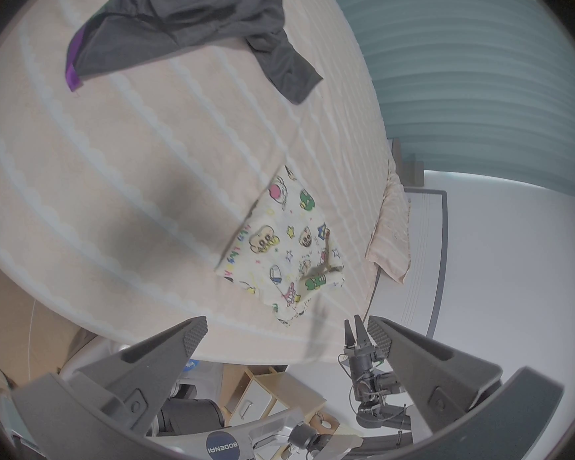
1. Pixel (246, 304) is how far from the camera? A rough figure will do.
11 inches
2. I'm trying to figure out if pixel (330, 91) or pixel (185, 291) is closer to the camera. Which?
pixel (185, 291)
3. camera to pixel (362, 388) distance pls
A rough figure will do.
12 inches
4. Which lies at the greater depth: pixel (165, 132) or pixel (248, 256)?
pixel (248, 256)
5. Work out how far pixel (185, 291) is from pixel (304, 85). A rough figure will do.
17 inches
